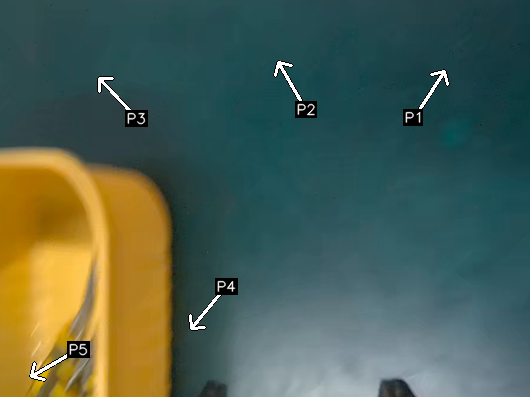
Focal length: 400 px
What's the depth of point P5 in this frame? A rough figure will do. 33 centimeters
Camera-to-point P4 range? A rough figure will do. 27 centimeters
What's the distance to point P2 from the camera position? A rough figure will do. 25 centimeters
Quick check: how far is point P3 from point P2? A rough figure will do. 15 centimeters
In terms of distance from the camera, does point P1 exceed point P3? no
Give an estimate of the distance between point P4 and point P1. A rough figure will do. 21 centimeters
